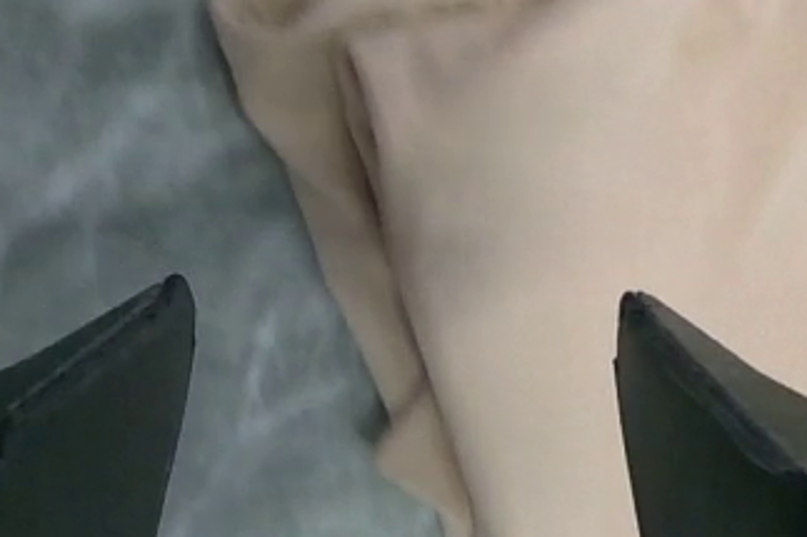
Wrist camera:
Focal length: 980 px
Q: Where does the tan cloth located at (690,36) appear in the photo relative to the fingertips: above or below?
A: Above.
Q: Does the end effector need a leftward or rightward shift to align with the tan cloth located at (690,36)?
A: Right.
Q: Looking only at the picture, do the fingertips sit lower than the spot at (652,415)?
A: No.
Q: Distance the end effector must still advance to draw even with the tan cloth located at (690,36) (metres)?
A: Approximately 0.105 m.
